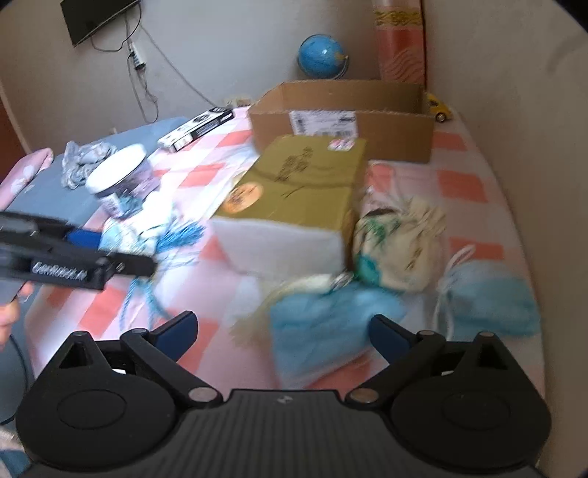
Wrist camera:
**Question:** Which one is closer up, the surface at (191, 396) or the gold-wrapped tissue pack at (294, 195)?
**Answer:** Looks like the surface at (191, 396).

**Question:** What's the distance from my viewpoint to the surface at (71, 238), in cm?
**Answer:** The surface at (71, 238) sits about 19.7 centimeters away.

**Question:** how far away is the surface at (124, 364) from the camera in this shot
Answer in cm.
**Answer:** About 7.6 centimeters.

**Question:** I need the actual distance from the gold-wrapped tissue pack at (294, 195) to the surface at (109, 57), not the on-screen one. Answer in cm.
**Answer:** 191.6 centimeters

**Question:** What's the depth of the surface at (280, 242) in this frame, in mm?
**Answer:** Estimated at 180 millimeters.

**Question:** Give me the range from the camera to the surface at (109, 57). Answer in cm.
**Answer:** It's roughly 113.6 centimeters from the lens.

